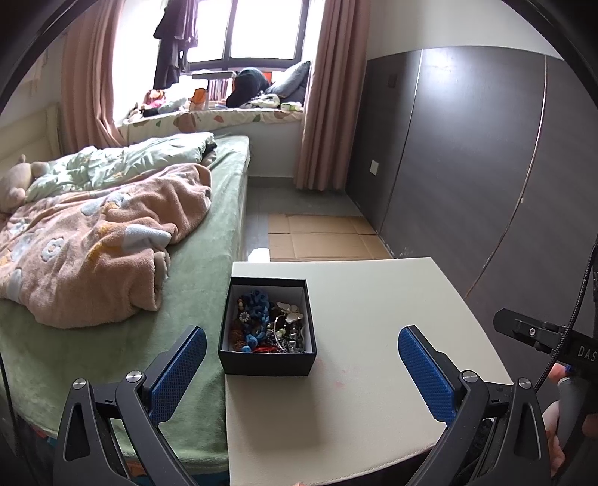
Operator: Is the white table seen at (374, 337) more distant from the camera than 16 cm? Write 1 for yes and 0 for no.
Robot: 1
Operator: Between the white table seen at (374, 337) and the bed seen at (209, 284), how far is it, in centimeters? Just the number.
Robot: 27.5
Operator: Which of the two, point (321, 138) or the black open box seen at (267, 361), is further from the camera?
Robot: point (321, 138)
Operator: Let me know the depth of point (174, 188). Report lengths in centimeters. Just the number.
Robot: 47.1
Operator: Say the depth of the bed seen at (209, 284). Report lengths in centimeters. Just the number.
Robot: 36.3
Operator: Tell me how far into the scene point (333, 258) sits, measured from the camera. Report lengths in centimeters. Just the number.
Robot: 118.7
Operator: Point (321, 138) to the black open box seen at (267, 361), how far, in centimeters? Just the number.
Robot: 162.4
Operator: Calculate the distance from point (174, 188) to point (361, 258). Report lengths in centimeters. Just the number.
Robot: 98.2
